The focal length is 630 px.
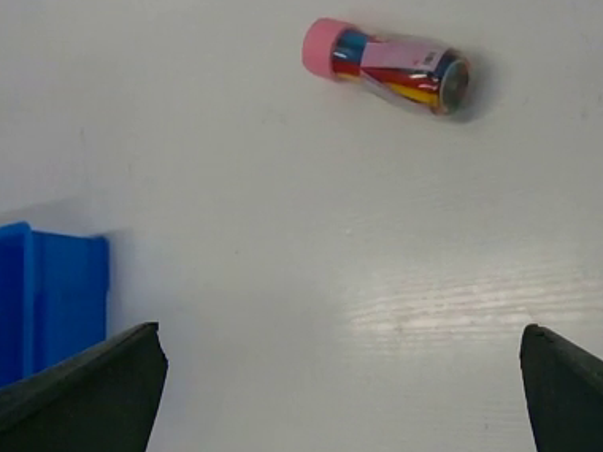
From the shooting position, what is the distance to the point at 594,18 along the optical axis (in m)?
0.377

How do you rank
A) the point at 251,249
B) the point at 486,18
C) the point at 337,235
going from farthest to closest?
the point at 251,249, the point at 337,235, the point at 486,18

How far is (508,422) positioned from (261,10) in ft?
1.264

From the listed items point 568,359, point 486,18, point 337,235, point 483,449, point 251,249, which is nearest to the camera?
point 568,359

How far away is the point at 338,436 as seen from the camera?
1.459 ft

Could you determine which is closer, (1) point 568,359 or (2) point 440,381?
(1) point 568,359

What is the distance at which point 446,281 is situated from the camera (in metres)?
0.411

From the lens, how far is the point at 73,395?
107 millimetres

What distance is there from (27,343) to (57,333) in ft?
0.092

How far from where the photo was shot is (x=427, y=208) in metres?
0.427

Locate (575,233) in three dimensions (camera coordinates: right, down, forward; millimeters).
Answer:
(167, 5, 366)

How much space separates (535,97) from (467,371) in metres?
0.183

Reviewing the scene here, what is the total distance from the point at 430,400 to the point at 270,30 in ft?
1.071

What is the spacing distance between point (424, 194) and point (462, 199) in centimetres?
2.9

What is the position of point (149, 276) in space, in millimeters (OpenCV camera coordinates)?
(-137, 47, 582)

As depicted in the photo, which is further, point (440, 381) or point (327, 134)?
point (327, 134)

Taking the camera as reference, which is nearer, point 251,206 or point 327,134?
point 327,134

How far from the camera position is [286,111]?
51.2 centimetres

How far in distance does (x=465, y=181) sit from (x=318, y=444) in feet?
0.721

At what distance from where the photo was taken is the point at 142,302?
584 millimetres

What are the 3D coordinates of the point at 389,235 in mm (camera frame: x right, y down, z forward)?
(63, 7, 441)

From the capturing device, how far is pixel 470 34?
16.73 inches

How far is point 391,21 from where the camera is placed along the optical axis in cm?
46.4
